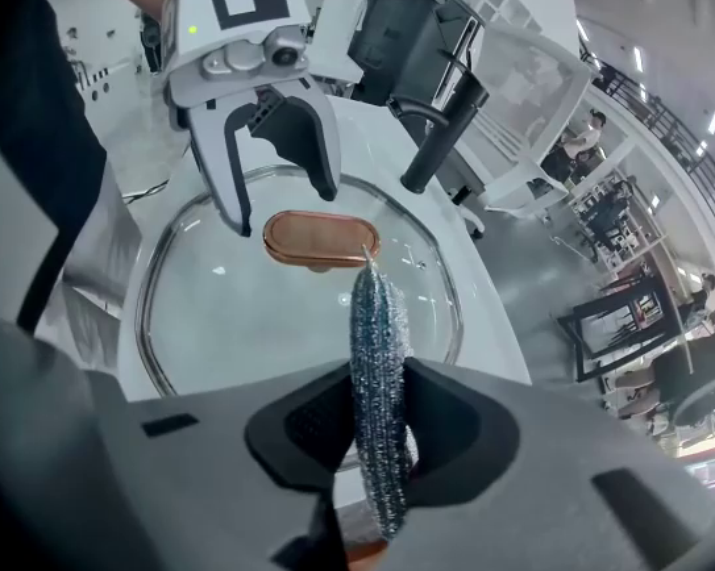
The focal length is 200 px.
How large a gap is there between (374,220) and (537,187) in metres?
0.865

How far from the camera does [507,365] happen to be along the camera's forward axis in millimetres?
193

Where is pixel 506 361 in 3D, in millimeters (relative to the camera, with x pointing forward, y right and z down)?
(195, 175, 98)

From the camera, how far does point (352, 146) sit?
30.7 cm

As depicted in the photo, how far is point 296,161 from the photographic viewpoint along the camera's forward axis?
0.171 meters

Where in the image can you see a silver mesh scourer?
(373,326)

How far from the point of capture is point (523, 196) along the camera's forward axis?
22.82 inches

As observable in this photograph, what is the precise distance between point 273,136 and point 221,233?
0.363ft

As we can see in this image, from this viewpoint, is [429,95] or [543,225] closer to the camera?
[429,95]

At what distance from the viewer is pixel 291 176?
0.230 meters

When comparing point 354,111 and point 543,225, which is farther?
point 543,225

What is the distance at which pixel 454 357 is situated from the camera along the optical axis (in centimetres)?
17.7

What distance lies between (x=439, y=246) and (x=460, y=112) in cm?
17.8

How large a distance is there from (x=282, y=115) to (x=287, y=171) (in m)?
0.093

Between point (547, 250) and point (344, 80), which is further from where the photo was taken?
point (547, 250)

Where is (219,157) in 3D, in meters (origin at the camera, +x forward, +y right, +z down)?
(0.100, -0.092, -0.078)

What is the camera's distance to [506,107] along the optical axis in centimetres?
38.4

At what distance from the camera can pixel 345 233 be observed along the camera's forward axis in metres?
0.126
